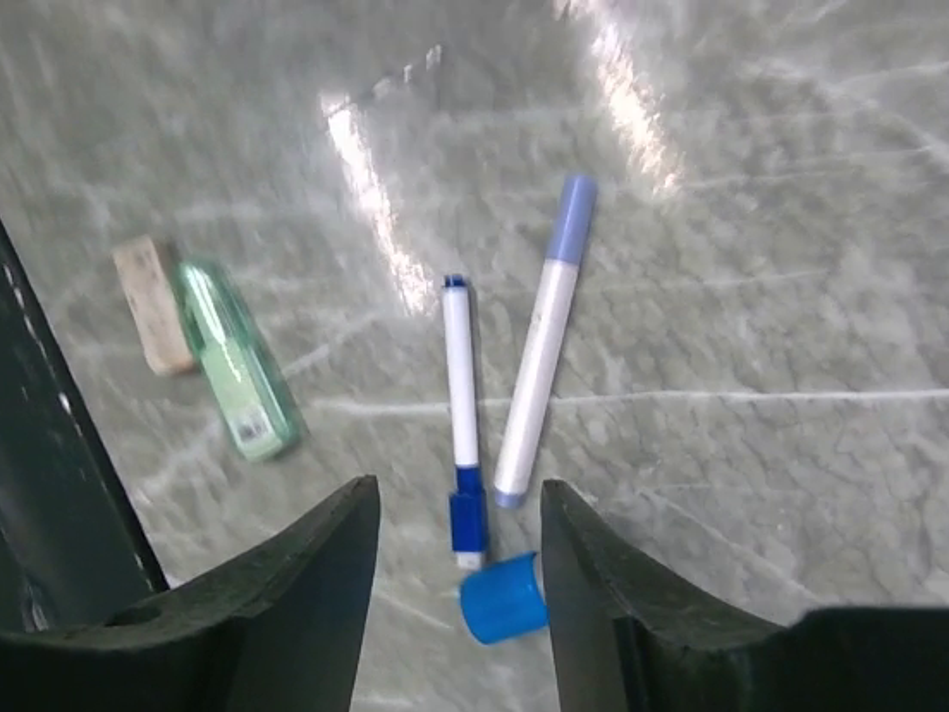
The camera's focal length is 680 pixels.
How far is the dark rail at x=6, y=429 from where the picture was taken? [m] Looks like 0.312 m.
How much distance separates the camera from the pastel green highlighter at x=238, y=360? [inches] Depth: 10.6 in.
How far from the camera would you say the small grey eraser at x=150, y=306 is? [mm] Its depth is about 277 mm.
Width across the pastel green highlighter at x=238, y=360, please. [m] Maybe 0.026 m.
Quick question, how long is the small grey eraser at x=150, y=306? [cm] 5.7 cm end to end.
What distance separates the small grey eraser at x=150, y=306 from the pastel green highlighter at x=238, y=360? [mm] Looks like 45 mm.
